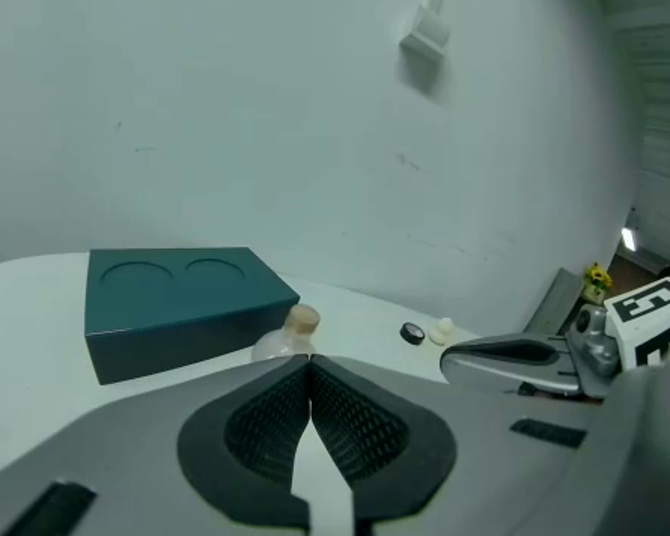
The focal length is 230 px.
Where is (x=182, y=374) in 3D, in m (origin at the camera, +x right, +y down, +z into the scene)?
(-0.165, 0.124, 0.213)

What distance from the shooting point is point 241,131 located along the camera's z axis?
0.346m

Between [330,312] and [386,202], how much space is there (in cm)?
26.0

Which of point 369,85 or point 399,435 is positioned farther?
point 369,85

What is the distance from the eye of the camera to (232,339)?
0.258m

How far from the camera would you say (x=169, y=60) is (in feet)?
0.809

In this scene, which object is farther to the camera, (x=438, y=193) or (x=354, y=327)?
(x=438, y=193)

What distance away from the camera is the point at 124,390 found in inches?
6.09

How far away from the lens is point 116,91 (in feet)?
0.781

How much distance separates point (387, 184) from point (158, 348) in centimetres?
47.6

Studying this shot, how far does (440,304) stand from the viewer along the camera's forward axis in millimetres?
673

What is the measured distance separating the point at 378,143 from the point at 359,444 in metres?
0.471

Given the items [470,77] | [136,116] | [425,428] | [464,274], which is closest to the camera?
[425,428]

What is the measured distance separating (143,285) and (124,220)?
1.005ft

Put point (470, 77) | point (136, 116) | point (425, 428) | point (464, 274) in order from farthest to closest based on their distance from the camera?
1. point (464, 274)
2. point (470, 77)
3. point (136, 116)
4. point (425, 428)

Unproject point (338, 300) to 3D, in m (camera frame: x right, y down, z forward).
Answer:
(0.007, 0.071, 0.501)

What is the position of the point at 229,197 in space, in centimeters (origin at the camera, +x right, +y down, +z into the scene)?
(-20.3, -13.4, 39.5)

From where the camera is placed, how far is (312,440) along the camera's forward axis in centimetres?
21.4

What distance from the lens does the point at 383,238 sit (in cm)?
51.9

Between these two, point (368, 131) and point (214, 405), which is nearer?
point (214, 405)

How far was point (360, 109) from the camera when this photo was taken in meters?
0.378

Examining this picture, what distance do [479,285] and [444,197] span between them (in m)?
0.347

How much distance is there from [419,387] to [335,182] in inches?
16.35
